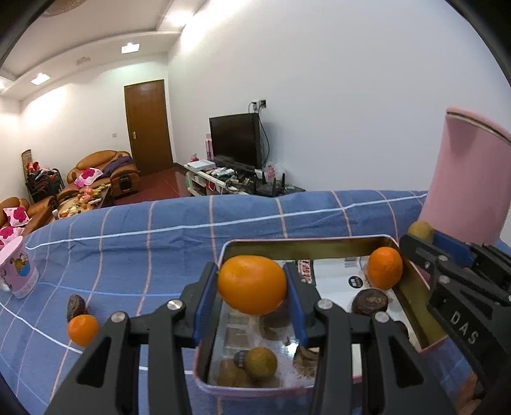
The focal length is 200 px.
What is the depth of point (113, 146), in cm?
310.7
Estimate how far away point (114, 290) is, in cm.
19.5
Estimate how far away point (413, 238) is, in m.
0.11
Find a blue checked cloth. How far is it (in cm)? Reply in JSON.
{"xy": [128, 258], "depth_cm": 22.8}
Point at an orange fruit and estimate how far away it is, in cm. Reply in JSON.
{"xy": [252, 284], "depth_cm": 9.4}
